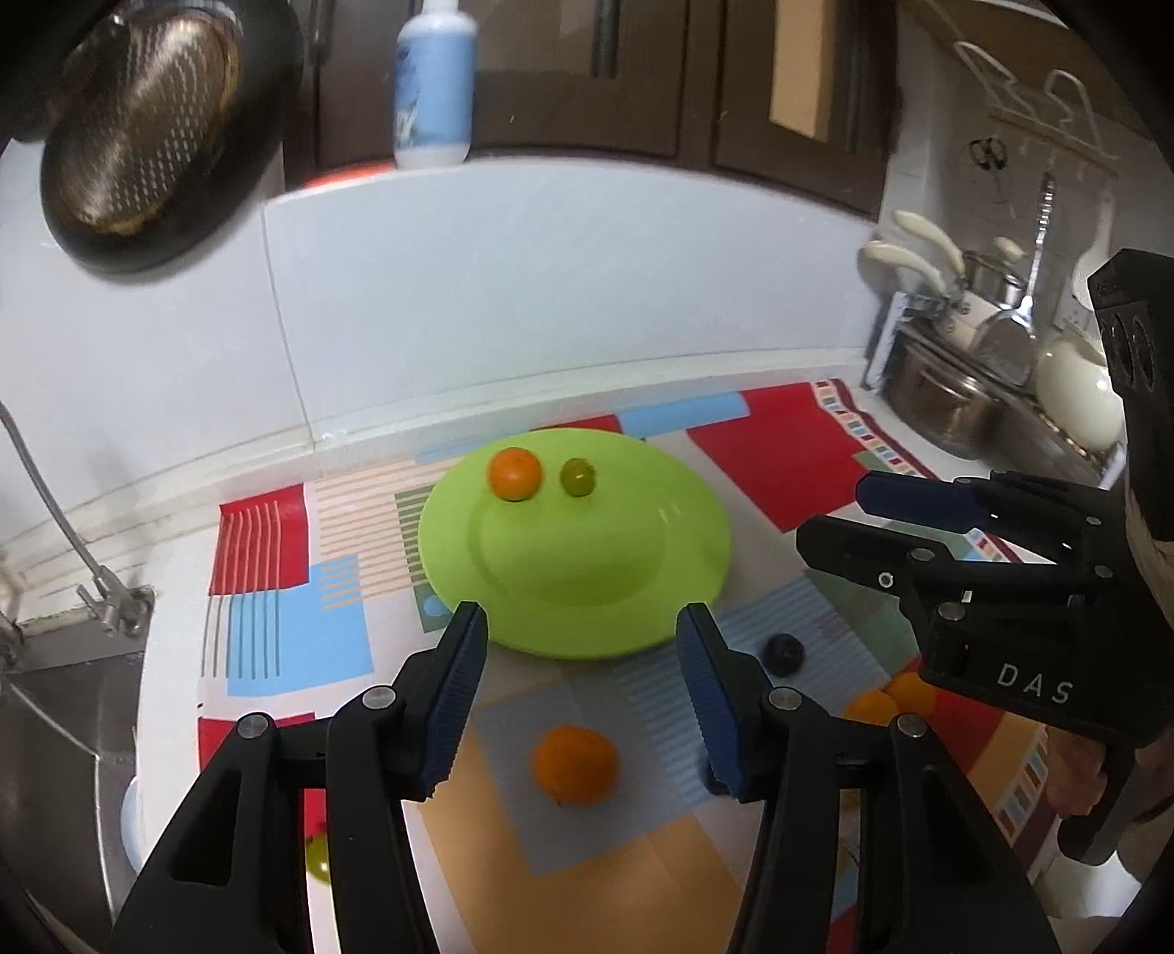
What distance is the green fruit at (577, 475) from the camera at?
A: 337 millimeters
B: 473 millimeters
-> A
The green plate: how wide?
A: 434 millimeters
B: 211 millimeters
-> B
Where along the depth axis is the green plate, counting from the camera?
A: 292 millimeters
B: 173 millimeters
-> A
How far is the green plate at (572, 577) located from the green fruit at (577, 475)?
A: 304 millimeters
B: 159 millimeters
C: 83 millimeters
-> C
